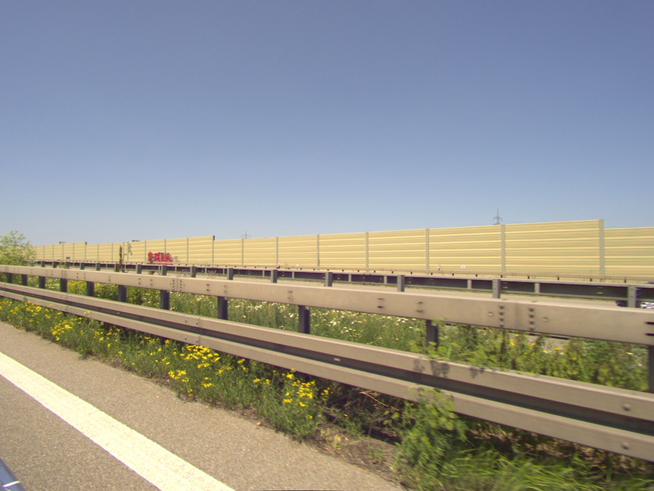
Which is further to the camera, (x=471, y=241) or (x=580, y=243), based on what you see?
(x=471, y=241)

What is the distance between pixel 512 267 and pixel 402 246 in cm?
750

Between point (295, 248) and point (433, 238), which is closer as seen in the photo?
point (433, 238)

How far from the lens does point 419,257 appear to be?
29.6 meters

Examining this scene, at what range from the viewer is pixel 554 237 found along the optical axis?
24.6 m

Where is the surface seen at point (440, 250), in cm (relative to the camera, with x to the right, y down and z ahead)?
(780, 33, 2867)

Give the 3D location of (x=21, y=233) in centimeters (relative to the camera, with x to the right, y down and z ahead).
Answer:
(-906, -36, 1153)

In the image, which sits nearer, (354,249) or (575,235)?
(575,235)

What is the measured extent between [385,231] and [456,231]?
5.34 metres

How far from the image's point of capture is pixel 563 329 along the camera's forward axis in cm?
250

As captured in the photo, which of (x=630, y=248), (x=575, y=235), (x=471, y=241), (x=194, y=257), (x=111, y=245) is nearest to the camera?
(x=630, y=248)

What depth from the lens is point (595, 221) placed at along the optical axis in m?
23.4

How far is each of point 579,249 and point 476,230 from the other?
5.71m

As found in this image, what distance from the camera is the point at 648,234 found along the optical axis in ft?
72.3

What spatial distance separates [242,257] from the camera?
41.2 m

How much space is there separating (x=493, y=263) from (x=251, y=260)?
75.0ft

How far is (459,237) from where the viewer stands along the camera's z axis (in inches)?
1099

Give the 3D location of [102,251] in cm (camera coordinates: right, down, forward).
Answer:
(-3490, 98, 6147)

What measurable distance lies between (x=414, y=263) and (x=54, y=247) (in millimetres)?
72703

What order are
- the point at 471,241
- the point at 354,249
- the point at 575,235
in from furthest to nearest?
the point at 354,249, the point at 471,241, the point at 575,235

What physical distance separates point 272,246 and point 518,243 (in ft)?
70.3

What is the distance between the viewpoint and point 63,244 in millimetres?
71349

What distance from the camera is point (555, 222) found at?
24539 mm
